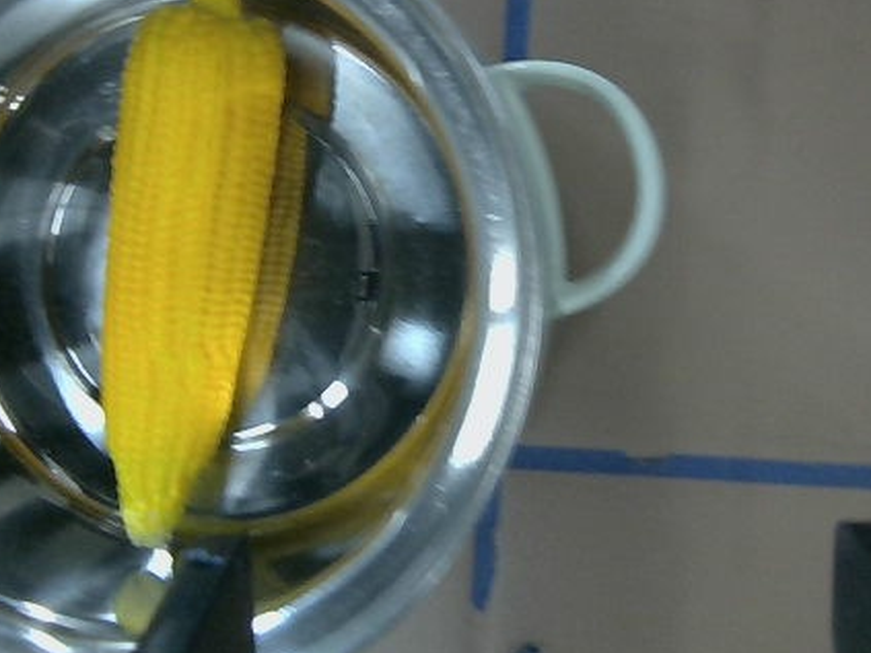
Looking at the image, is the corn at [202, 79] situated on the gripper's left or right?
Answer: Left.
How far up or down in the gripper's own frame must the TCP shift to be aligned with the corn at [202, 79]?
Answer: 8.2 cm up.
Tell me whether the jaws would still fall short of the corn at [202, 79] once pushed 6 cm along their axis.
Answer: yes
